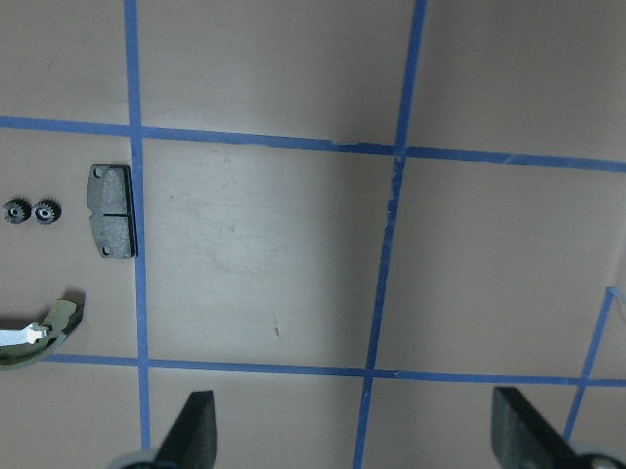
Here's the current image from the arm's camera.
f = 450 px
[INFO] jaw tip to the gear at pixel column 16, row 210 distance: 39.8 centimetres.
